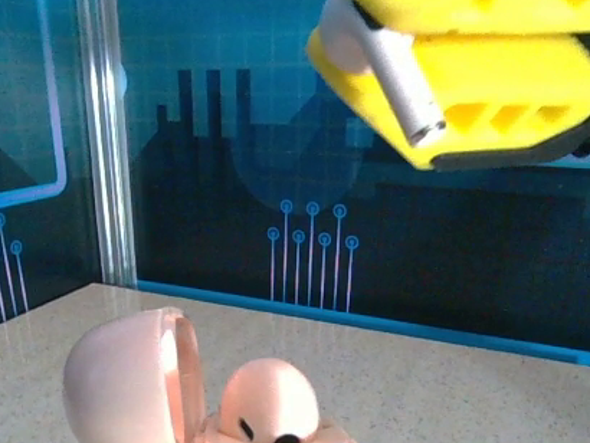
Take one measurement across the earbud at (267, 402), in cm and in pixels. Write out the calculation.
Actual size ≈ 1.2 cm
Endpoints: (222, 402), (315, 402)
Size in the image = 315 - 222 = 93 px
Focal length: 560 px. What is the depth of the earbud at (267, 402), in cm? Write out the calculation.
Depth = focal length * actual size / size in the image = 560 * 1.2 / 93 = 7.2 cm
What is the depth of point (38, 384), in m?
0.548
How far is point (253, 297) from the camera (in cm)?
80.5
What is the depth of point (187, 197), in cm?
79.8
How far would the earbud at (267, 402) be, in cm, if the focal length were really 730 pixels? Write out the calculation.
Depth = focal length * actual size / size in the image = 730 * 1.2 / 93 = 9.4 cm
